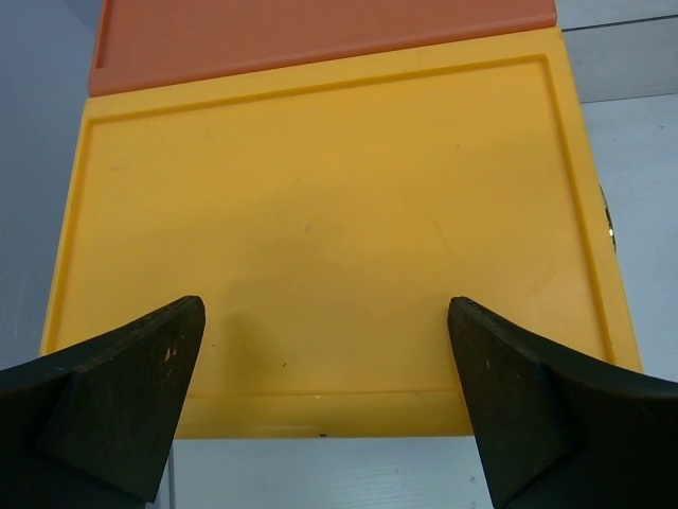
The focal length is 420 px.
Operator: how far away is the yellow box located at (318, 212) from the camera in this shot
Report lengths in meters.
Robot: 0.175 m
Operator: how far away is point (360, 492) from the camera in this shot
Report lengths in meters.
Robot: 0.347 m
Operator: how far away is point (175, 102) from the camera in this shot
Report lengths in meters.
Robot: 0.201 m
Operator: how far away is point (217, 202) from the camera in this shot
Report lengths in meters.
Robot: 0.185 m
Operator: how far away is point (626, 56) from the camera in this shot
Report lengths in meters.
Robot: 0.412 m
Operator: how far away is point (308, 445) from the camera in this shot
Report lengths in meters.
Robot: 0.366 m
